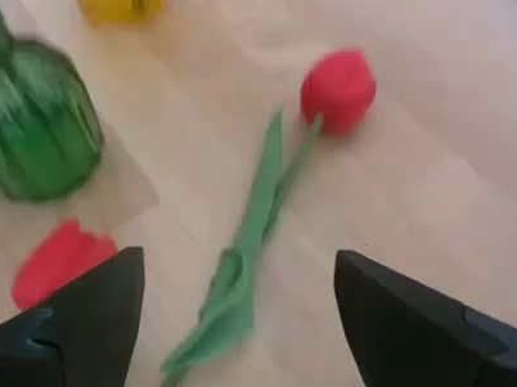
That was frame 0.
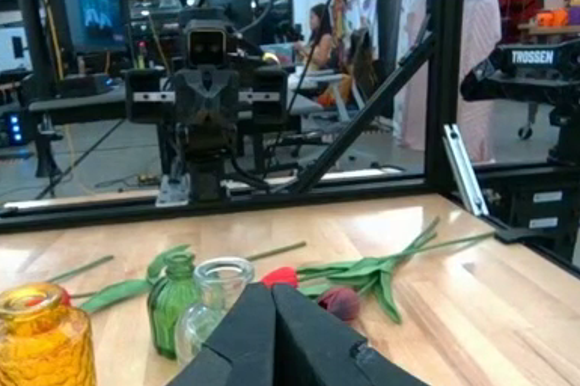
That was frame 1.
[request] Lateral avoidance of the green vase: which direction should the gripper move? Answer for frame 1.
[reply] right
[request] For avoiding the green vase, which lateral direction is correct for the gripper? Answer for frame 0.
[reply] right
